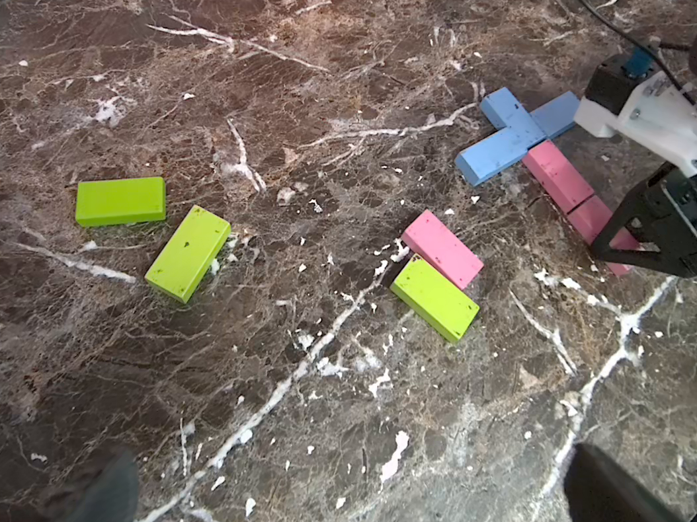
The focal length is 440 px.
Work out how far the gripper fingertips are from the lime green block at (x=420, y=285).
Answer: 9.4 inches
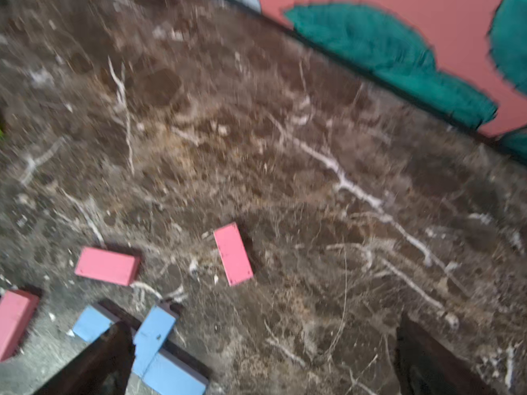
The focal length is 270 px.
Work out how far the gripper fingertips are from the blue block at (x=155, y=329).
Answer: 9.4 inches
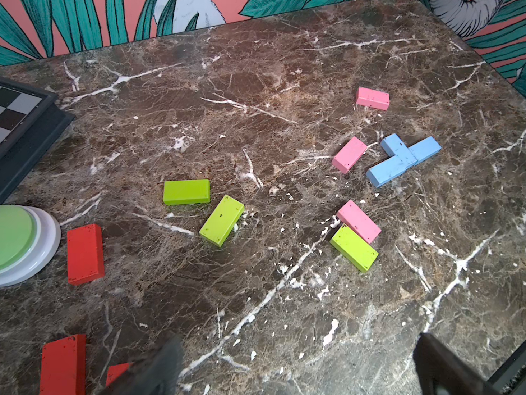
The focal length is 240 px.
Work out how far the gripper fingertips are from the red block at (x=61, y=385).
Answer: 11.1 inches
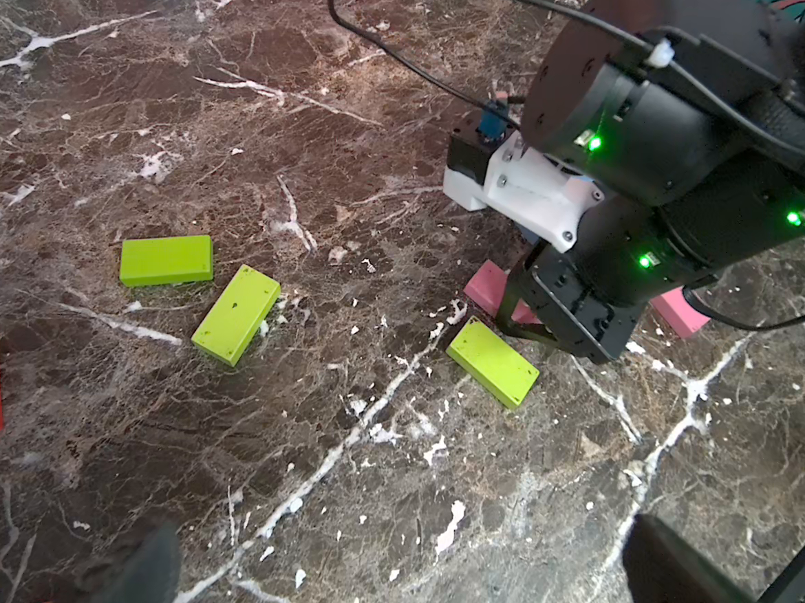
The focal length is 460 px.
Work out how far the gripper fingertips are from the lime green block at (x=239, y=312).
Answer: 9.7 inches
